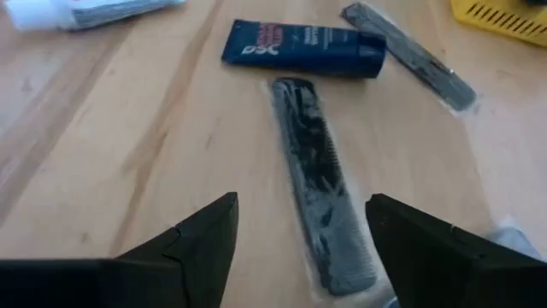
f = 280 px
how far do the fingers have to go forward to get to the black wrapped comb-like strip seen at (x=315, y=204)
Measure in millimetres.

Only counting the approach direction, the black wrapped comb-like strip seen at (x=315, y=204) is forward of the fingertip plane by 28 mm.

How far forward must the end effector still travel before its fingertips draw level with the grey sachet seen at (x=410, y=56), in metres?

Moving straight along its axis, the tool tip reaches the level of the grey sachet seen at (x=410, y=56) after 0.140 m.

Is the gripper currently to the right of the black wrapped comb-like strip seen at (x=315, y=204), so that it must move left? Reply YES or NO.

NO

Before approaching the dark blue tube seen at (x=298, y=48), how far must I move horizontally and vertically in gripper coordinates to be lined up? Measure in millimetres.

The alignment correction needed for the dark blue tube seen at (x=298, y=48) in gripper coordinates is 4 mm to the right and 58 mm up.

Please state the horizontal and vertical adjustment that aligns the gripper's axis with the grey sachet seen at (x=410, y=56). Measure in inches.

The in-plane displacement from the gripper axis to the grey sachet seen at (x=410, y=56) amounts to 3.9 in to the right and 2.1 in up.

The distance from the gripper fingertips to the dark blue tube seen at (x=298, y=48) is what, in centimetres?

The dark blue tube seen at (x=298, y=48) lies roughly 10.8 cm from the fingertips.

